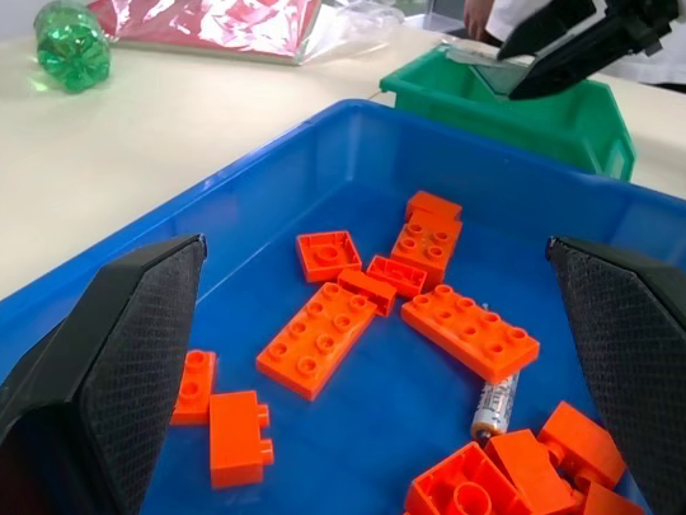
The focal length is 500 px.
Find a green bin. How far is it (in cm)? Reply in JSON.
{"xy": [440, 96], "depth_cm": 31.9}
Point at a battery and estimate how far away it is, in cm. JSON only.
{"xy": [490, 421], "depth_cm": 19.4}
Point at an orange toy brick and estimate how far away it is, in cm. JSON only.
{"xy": [493, 347], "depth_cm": 21.6}
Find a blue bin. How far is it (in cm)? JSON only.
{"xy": [391, 413], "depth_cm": 20.8}
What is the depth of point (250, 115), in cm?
44.8
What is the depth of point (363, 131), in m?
0.336
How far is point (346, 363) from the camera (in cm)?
22.7
